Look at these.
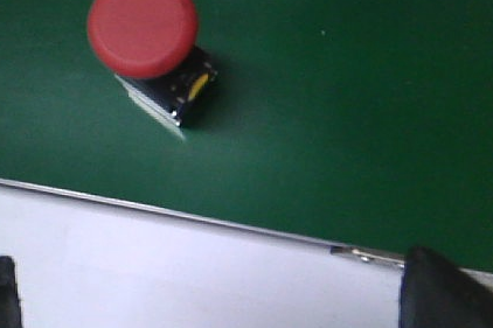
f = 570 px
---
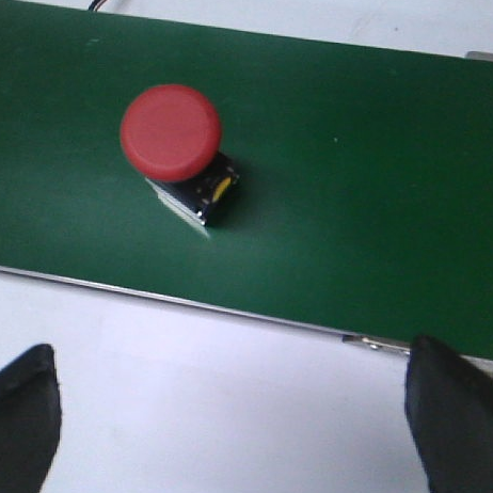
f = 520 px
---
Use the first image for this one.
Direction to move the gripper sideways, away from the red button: right.
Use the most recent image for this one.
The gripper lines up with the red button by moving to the left.
